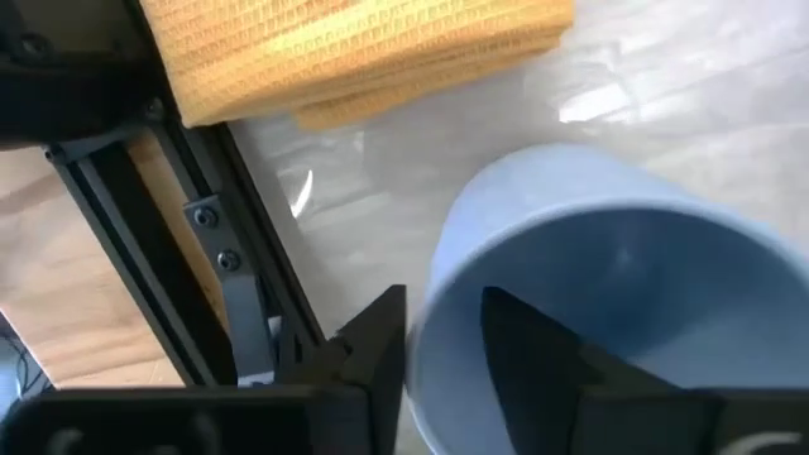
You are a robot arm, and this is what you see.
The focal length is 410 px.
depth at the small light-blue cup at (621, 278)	0.15 m
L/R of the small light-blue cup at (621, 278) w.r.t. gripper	right
